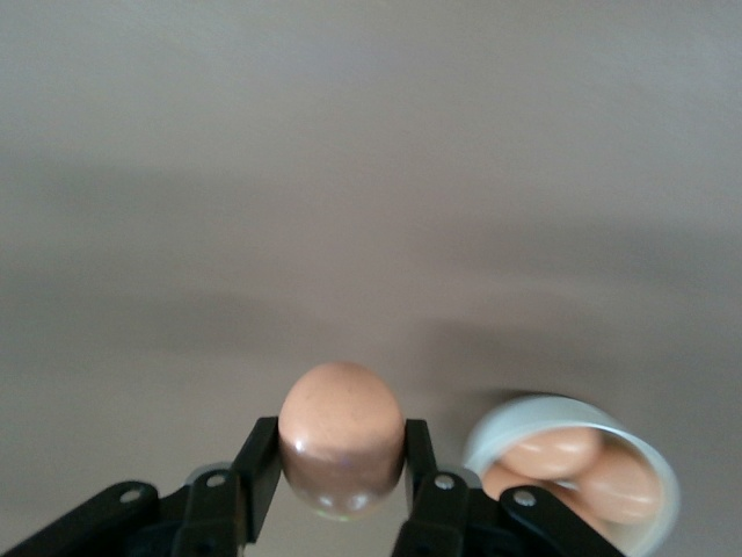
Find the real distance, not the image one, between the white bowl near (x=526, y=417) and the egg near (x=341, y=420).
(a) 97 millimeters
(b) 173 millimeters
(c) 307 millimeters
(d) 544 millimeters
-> b
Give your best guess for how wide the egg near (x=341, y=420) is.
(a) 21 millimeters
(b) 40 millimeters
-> b
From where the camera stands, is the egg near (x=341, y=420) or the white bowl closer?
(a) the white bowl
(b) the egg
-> b
